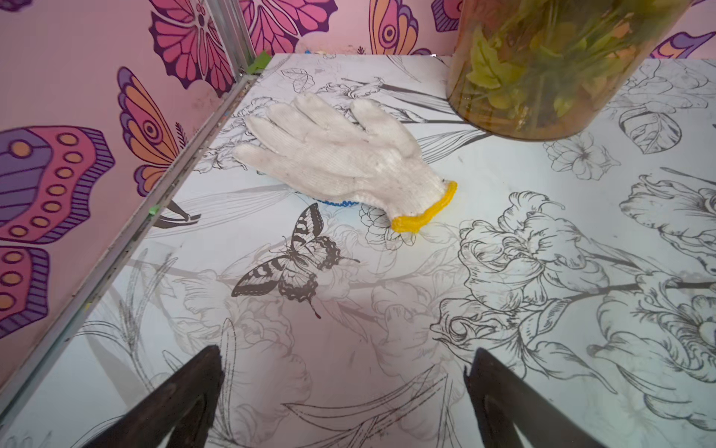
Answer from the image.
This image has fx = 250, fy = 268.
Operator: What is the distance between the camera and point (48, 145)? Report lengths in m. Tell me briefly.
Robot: The depth of point (48, 145) is 0.213 m.
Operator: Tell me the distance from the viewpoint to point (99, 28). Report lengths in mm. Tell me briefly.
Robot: From the lens, point (99, 28) is about 242 mm away.
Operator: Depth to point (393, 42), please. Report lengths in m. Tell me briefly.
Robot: The z-distance from the camera to point (393, 42) is 0.372 m.
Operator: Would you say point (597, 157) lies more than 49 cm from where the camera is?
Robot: nope
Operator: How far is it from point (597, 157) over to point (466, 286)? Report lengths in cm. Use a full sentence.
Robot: A straight line from point (597, 157) to point (466, 286) would be 17.4 cm long.
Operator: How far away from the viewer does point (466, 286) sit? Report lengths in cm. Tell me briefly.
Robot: Point (466, 286) is at a depth of 16.7 cm.
